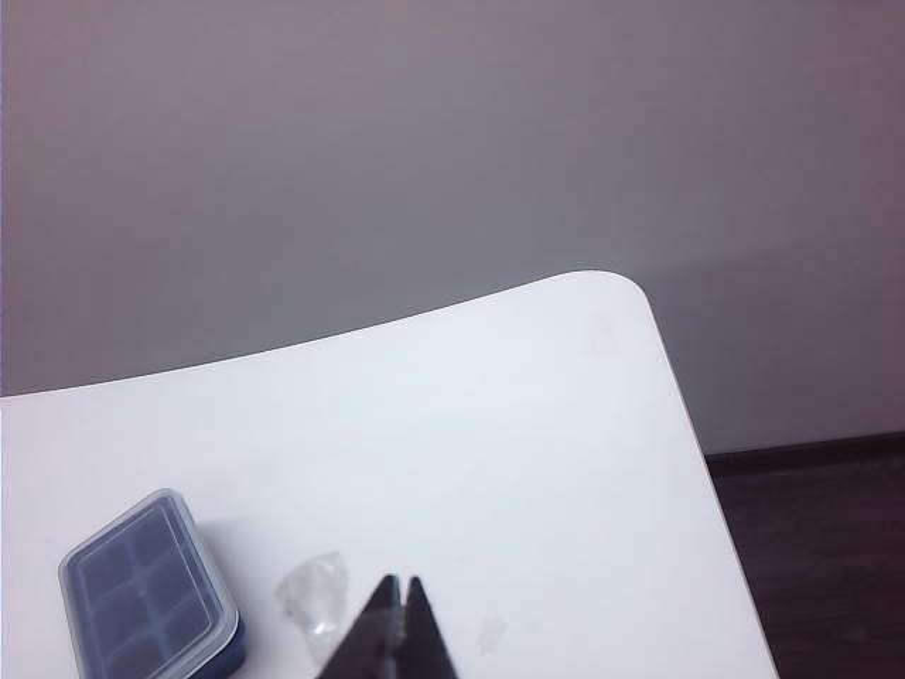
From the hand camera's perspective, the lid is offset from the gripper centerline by 19.9 cm down.
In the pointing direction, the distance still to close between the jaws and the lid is 13.5 cm.
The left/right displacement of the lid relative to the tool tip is 14.5 cm to the left.
